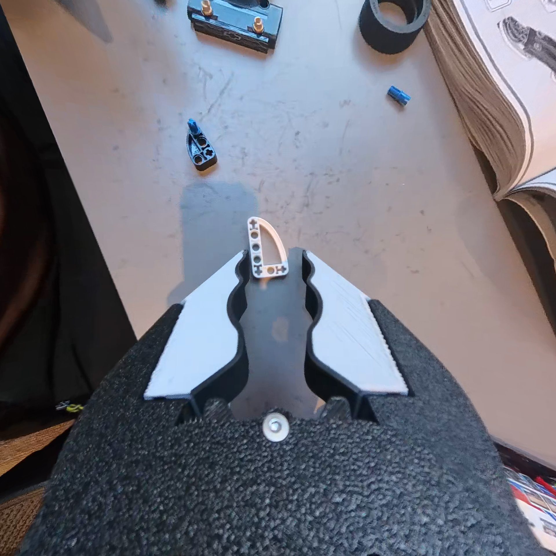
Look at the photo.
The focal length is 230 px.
[INFO] point column 89, row 18 depth value: 6 inches
[INFO] distance camera to point column 539, row 216: 6 inches
[INFO] viewer distance to point column 106, row 91: 6 inches
[INFO] point column 109, row 90 camera depth: 6 inches
[INFO] point column 263, row 288 range from camera: 6 inches
[INFO] point column 553, row 468 camera distance: 7 inches
